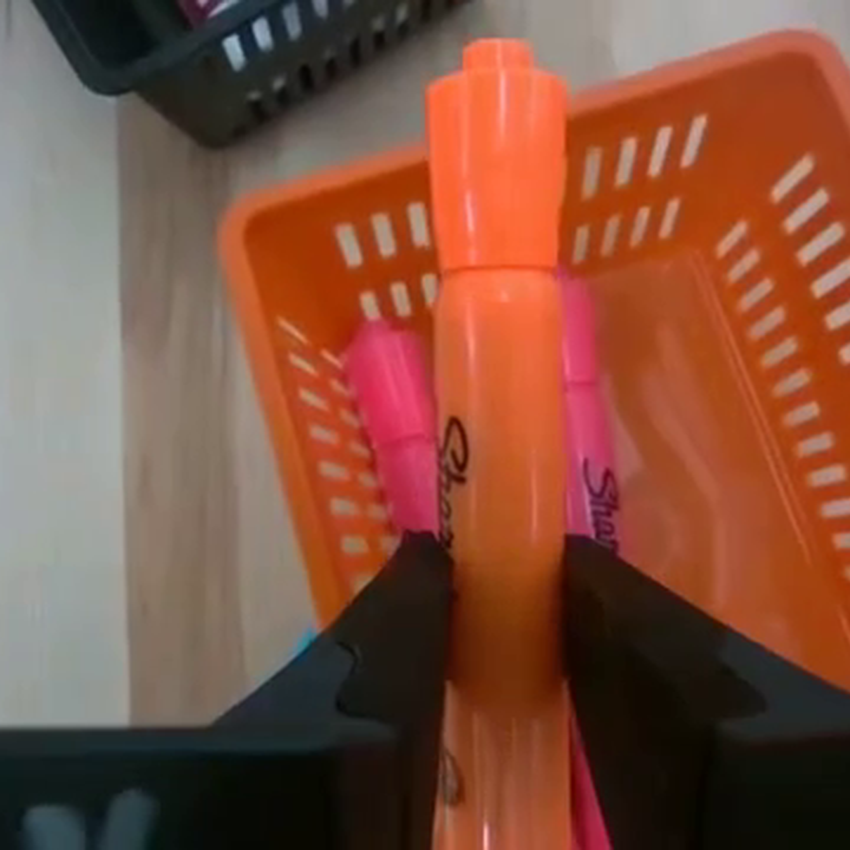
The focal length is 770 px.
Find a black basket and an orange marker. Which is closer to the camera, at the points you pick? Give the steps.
Black basket: at (223, 74), depth ≈ 16.5 cm
Orange marker: at (501, 102), depth ≈ 9.2 cm
Compare the depths: 9.2 < 16.5
Answer: orange marker
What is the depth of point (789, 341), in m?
0.157
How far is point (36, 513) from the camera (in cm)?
18.2
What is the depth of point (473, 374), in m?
0.094
